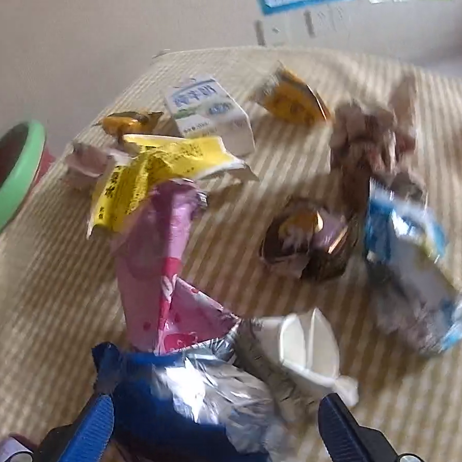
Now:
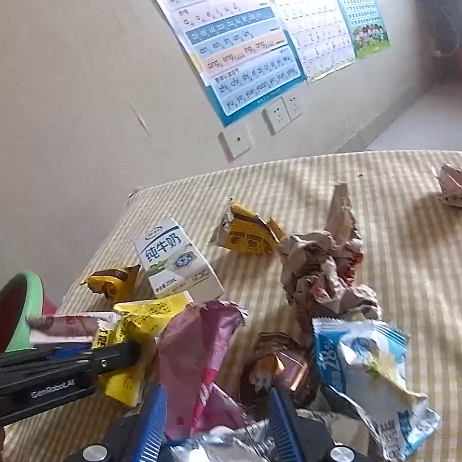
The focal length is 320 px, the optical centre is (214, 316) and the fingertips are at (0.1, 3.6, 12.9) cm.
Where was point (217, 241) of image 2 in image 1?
[256, 100]
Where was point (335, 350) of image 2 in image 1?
[385, 219]
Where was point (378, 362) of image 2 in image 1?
[425, 245]
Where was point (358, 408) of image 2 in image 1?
[400, 281]
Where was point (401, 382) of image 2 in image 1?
[448, 270]
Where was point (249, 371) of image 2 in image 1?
[280, 224]
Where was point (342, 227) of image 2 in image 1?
[405, 113]
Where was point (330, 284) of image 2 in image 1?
[388, 157]
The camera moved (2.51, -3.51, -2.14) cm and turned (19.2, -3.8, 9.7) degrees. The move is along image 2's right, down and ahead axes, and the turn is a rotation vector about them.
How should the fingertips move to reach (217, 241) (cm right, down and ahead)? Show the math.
Match in image 1: (256, 100)
Lens distortion: large, but it mostly cancels out here
With the camera's turn undone = (256, 100) rotated by (-19.2, 3.8, -9.7) degrees = (246, 225)
Parallax in x = 246 − 217 = 29 px
Pixels from centre = 246 − 214 = 32 px
Depth = (focal length × move right − pixels from centre × move ahead) ÷ parallax = (320 × 2.51 − 32 × (-2.14)) ÷ 29 = (803.2 − (-68.48)) ÷ 29 = 871.68 ÷ 29 = 30.1 cm
Right of the camera = (x − centre x) × depth ÷ focal length = (217 − 214) × 30.1 ÷ 320 = 0.3 cm
Down from the camera = (y − centre y) × depth ÷ focal length = (241 − 316) × 30.1 ÷ 320 = -7.1 cm
From the fingertips = (right, down, depth) − fingertips = (0.3, -7.1, 30.1) − (0.1, 3.6, 12.9) = (0.2, -10.7, 17.2) cm
Is that point where the fingertips would close? no
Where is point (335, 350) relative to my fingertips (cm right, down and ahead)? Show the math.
Match in image 1: (385, 219)
Lens distortion: too large to triangulate
Depth ≈ 16.9 cm
Right of the camera ≈ 6.8 cm
Down from the camera ≈ 1.9 cm
From the fingertips = (right, down, depth) − fingertips = (6.8, 1.9, 16.9) − (0.1, 3.6, 12.9) = (6.7, -1.7, 4.0) cm
Is that point where the fingertips would close? no
